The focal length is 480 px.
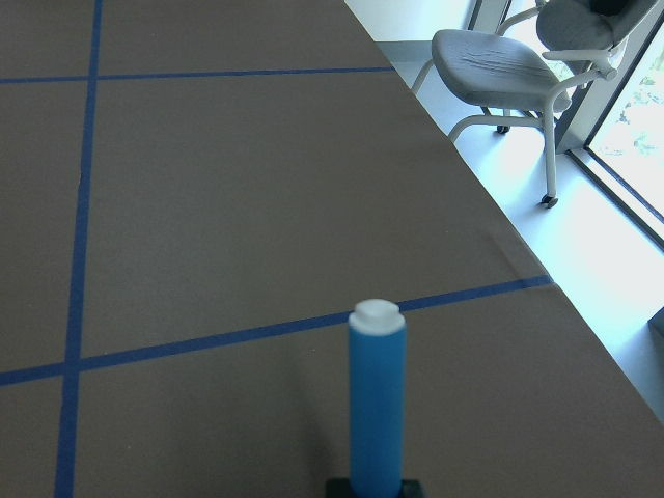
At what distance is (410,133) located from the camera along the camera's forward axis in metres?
0.58

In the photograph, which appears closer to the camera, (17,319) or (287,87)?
(17,319)

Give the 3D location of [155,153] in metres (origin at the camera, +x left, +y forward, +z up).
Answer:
(0.185, 0.499, 0.098)

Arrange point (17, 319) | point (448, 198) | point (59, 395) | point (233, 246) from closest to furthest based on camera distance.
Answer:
point (59, 395), point (17, 319), point (233, 246), point (448, 198)

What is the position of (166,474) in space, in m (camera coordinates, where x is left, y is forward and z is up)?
(0.101, 0.293, -0.139)

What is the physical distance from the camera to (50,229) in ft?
1.35

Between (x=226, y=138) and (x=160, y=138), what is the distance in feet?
0.23

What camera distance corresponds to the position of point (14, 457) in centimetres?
28.8

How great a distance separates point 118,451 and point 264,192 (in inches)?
10.44

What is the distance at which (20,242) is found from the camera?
15.69 inches

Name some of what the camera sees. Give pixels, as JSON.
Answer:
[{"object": "blue pen", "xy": [376, 399]}]

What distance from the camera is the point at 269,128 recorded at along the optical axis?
0.56 m

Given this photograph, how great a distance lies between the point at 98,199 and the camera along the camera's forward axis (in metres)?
0.44

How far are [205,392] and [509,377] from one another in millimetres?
228

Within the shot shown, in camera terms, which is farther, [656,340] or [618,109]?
[618,109]

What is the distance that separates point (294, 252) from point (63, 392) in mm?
204

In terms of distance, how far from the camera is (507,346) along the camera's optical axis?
389 millimetres

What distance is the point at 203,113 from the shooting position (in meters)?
0.56
